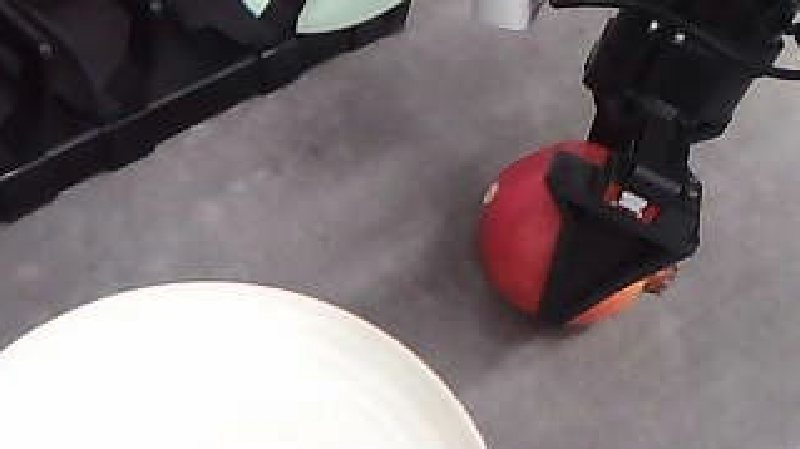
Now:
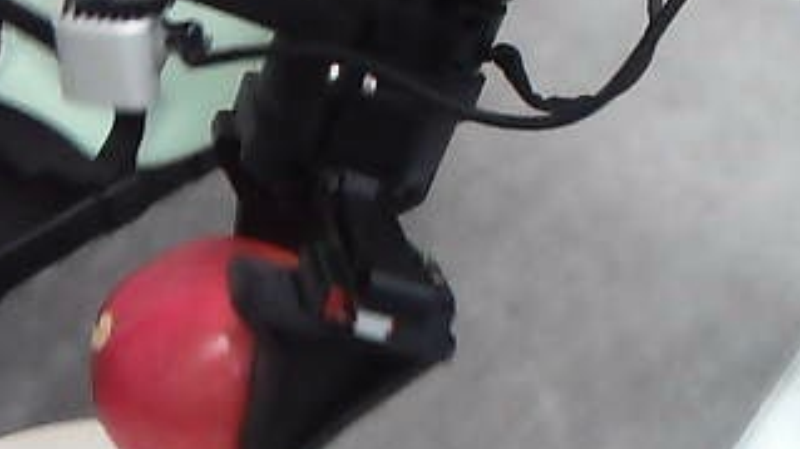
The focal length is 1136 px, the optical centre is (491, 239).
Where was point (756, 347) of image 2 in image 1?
out of view
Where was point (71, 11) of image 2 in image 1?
moved
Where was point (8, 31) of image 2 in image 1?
out of view
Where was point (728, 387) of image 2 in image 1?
out of view
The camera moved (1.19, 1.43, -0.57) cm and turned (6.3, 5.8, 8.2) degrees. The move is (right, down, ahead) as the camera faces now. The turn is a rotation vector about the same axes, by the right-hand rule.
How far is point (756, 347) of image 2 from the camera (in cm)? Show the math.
In image 1: out of view, so can't triangulate
Depth by eye ≈ 61.2 cm
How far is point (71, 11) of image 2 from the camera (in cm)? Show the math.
In image 1: it moved, so can't triangulate
Depth by eye ≈ 28.6 cm
